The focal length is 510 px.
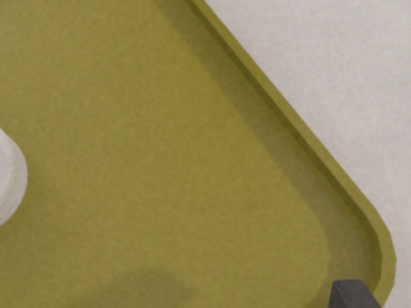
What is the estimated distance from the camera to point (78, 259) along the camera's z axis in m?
0.209

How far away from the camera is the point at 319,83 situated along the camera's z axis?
0.236 meters

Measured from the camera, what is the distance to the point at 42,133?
228 millimetres

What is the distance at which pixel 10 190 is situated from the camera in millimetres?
204

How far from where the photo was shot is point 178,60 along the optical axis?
0.784 ft

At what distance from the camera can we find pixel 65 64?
0.240m

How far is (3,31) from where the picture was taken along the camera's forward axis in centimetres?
24.7
